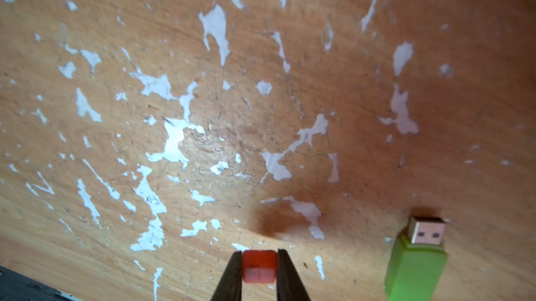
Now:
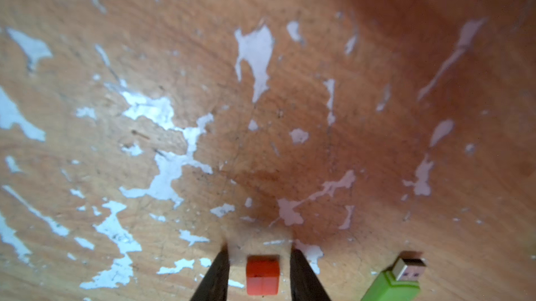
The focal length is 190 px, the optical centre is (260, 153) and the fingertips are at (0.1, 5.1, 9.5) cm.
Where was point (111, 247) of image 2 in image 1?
[146, 209]
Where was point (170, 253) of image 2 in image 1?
[187, 214]
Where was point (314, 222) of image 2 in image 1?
[301, 175]
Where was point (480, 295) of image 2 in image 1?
out of view
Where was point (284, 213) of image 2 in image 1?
[270, 166]
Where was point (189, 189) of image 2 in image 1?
[191, 150]
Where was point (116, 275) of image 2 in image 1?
[152, 237]
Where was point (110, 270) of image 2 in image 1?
[148, 232]
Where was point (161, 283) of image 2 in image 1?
[185, 247]
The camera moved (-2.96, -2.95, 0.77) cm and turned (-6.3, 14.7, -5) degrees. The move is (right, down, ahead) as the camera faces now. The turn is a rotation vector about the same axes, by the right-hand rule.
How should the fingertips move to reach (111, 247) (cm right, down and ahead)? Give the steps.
In image 1: (146, 209)
Lens distortion: small
With the camera's turn undone = (146, 209) rotated by (6.3, -14.7, 5) degrees = (65, 182)
Parallax in y = 182 - 247 = -65 px
Pixels from centre = 182 - 153 = 29 px
Depth = (focal length * move down - pixels from centre * move ahead) / parallax = (190 * (-2.95) - 29 * 0.77) / (-65) = (-560.5 - 22.33) / (-65) = -582.83 / (-65) = 9.0 cm
Right of the camera ~ -7.0 cm
Down from the camera ~ 4.2 cm
Offset = (right, down, depth) - fingertips = (-7.0, 4.2, 9.0) - (0.1, 5.1, 9.5) = (-7.1, -0.9, -0.5) cm
Would closing now pinch that exact spot? no
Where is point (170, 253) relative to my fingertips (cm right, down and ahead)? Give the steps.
In image 1: (187, 214)
Lens distortion: small
With the camera's turn undone = (187, 214) rotated by (6.3, -14.7, 5) degrees = (122, 189)
Parallax in y = 189 - 253 = -64 px
Pixels from centre = 189 - 153 = 36 px
Depth = (focal length * move down - pixels from centre * move ahead) / parallax = (190 * (-2.95) - 36 * 0.77) / (-64) = (-560.5 - 27.72) / (-64) = -588.22 / (-64) = 9.2 cm
Right of the camera ~ -4.4 cm
Down from the camera ~ 4.5 cm
Offset = (right, down, depth) - fingertips = (-4.4, 4.5, 9.2) - (0.1, 5.1, 9.5) = (-4.5, -0.6, -0.3) cm
Would closing now pinch that exact spot? maybe
